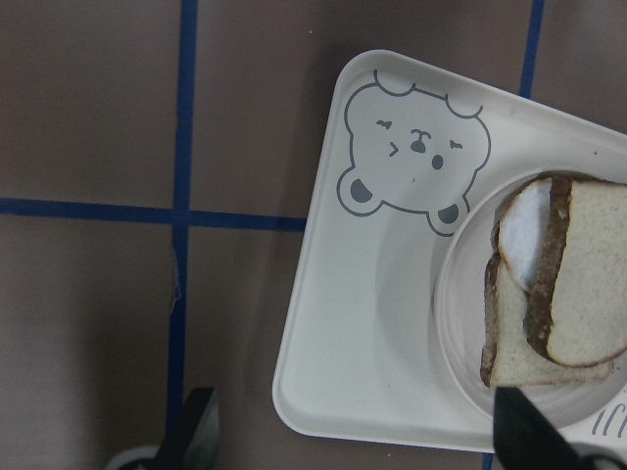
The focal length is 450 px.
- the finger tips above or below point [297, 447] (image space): above
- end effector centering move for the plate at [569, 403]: 0.192 m to the right / 0.102 m down
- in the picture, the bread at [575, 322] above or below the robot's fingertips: above
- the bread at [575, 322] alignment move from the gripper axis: 0.169 m to the right / 0.021 m down
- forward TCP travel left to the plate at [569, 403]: 0.200 m
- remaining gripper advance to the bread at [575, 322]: 0.159 m
